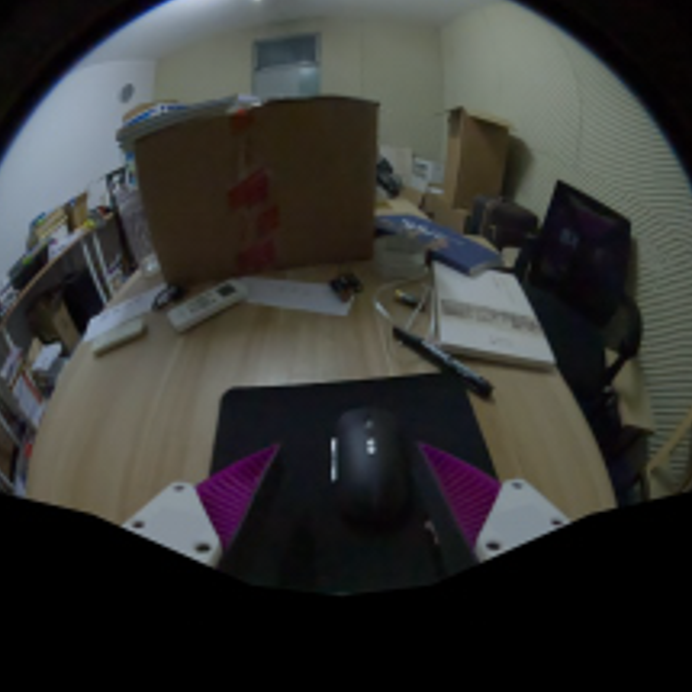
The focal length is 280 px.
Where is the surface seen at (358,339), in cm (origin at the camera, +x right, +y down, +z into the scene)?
(1.6, -0.8, 35.7)

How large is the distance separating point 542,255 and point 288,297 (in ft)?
3.81

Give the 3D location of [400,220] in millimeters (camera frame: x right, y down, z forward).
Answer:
(136, -310, 640)

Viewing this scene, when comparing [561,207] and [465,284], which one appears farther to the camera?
[561,207]

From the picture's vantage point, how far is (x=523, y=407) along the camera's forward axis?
0.898 ft

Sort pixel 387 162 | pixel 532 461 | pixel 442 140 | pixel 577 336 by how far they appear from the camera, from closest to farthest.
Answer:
pixel 532 461, pixel 577 336, pixel 387 162, pixel 442 140

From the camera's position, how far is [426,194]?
2.22 metres

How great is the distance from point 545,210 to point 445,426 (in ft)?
5.99

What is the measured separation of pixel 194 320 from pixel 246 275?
5.95 inches

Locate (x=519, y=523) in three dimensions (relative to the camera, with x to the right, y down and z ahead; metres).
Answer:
(0.057, 0.058, 0.064)

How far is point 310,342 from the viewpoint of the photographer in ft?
1.16

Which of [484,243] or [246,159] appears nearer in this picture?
[246,159]

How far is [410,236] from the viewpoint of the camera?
514 mm

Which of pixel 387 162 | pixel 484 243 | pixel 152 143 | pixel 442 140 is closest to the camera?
pixel 152 143

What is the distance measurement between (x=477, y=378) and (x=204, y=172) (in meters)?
0.48

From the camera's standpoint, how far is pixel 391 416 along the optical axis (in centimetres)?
23.0

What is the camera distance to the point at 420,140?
2765 millimetres

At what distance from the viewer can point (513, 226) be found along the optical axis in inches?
54.11

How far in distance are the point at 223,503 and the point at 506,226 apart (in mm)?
1817

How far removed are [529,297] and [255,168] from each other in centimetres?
105.2

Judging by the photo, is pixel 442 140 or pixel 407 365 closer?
pixel 407 365

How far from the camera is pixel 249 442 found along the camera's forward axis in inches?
9.41

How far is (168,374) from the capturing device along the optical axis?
1.001 ft
